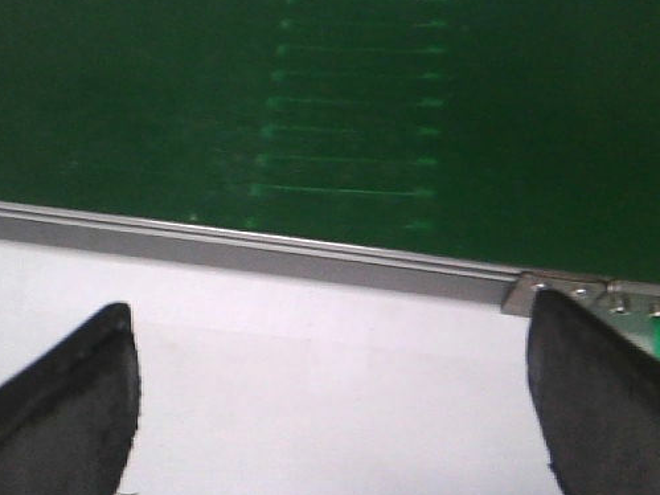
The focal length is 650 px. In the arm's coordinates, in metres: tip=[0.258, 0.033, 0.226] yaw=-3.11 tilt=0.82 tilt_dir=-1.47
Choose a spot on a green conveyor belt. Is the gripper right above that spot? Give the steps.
Green conveyor belt: pixel (562, 125)
Spot straight below the gripper: (379, 437)
Offset right in the image ≈ 0.090 m
Offset up in the image ≈ 0.122 m
Image right, in the arm's axes = (cos(yaw), sin(yaw)) = (cos(-3.11), sin(-3.11)) = (-1.000, -0.032)
Image up, in the arm's axes = (-sin(yaw), cos(yaw)) = (0.032, -1.000)
Move = offset right * image right + offset up * image up = 0.090 * (-1.000, -0.032) + 0.122 * (0.032, -1.000) = (-0.086, -0.125) m
Goal = tip + move = (0.258, 0.033) + (-0.086, -0.125) = (0.172, -0.092) m
Length of the move = sqrt((-0.086)^2 + (-0.125)^2) = 0.152 m
Lined up (within 0.02 m)? 0.152 >= 0.02, so no
